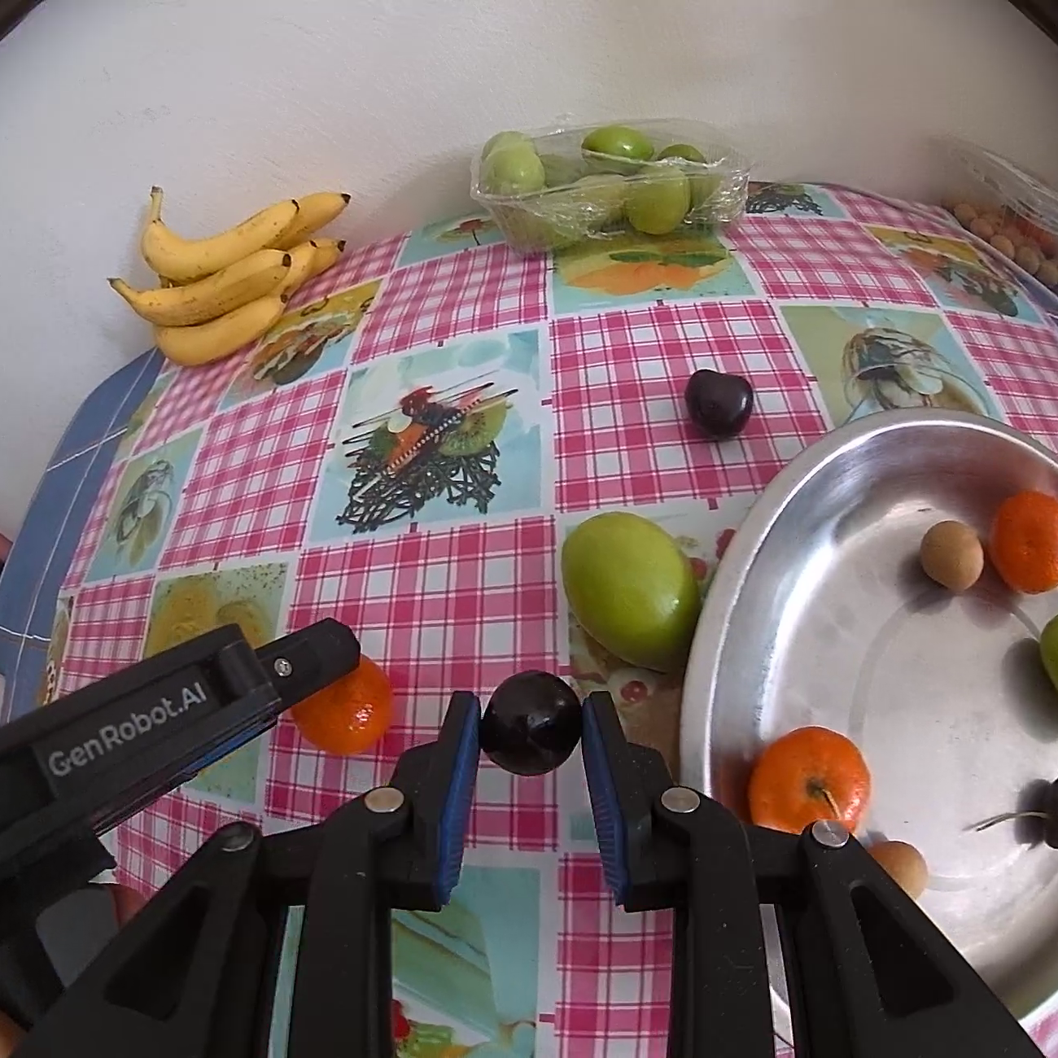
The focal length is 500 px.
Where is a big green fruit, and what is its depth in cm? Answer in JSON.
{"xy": [631, 585], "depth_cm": 14.1}
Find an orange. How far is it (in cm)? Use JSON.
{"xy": [807, 776], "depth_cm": 10.9}
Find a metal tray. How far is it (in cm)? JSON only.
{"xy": [825, 622], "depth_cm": 15.0}
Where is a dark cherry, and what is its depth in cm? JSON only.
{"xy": [531, 725], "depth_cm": 11.3}
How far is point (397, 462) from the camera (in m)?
0.231
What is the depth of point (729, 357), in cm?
21.0
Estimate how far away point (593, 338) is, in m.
0.234
